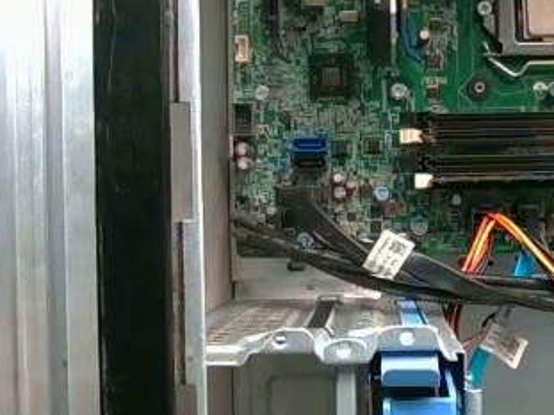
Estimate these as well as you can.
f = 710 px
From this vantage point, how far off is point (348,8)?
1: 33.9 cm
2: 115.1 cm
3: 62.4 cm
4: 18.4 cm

1

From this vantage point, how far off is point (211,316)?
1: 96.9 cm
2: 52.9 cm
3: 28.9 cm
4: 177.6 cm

3

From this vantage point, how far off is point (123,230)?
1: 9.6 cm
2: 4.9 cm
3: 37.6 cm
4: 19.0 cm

4

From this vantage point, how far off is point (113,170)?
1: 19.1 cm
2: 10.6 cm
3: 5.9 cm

1

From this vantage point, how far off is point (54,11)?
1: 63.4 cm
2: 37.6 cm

2

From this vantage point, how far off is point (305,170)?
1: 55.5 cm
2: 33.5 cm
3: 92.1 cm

2

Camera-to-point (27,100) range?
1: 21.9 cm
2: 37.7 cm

2

